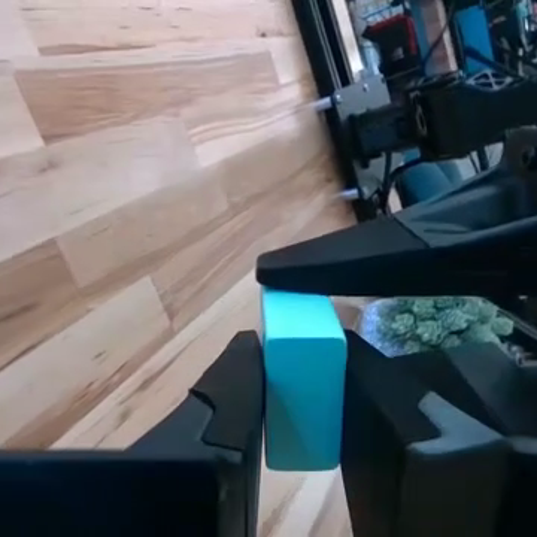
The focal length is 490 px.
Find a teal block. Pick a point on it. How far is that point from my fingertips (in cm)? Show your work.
Where the fingertips would meet: pixel (298, 357), depth ≈ 11.0 cm
Teal block: pixel (305, 342), depth ≈ 8.6 cm
Forward = object depth - fingertip depth = 8.6 - 11.0 = -2.4 cm
Right of the fingertips ≈ -0.1 cm
Down from the fingertips ≈ -0.7 cm
Straight-line distance = sqrt(forward^2 + right^2 + down^2) = sqrt((-2.4)^2 + (-0.1)^2 + (-0.7)^2) = 2.5 cm
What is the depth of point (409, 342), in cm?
46.9
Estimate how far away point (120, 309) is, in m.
0.273
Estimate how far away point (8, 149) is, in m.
0.230
